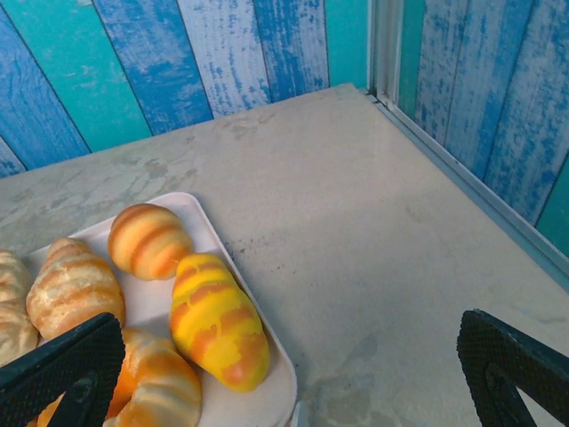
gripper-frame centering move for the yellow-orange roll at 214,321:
left 2.0 in, down 4.0 in
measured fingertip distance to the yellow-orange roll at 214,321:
6.0 in
